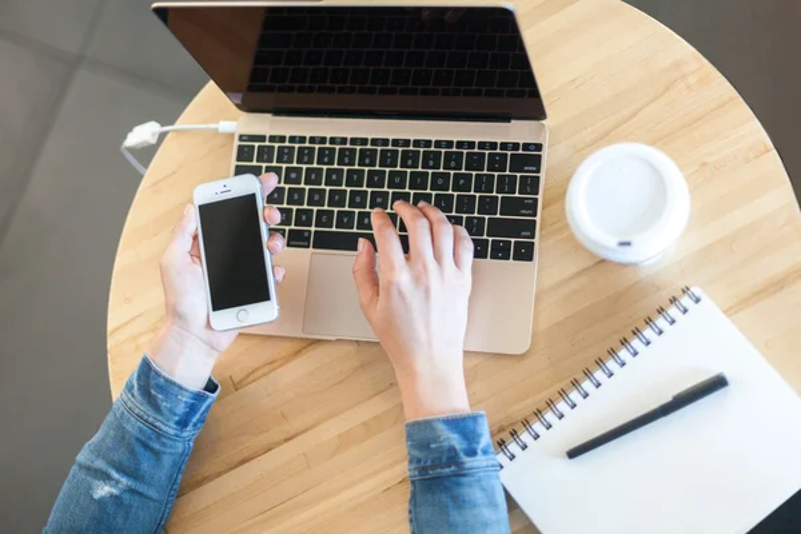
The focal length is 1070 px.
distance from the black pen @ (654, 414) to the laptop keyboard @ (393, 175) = 293 millimeters
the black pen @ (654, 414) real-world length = 138 millimeters
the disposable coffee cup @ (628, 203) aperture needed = 96 millimeters
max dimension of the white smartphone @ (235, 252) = 126 millimeters
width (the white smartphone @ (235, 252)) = 55 millimeters
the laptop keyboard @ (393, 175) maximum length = 260 millimeters
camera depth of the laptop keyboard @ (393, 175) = 918 millimeters
